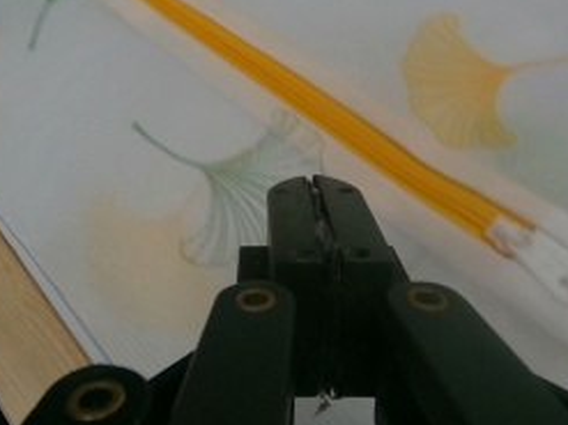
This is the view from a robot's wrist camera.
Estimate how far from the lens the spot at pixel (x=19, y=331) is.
6 inches
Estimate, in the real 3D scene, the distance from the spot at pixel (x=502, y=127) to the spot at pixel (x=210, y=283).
4 inches
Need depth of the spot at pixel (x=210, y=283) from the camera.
5 inches
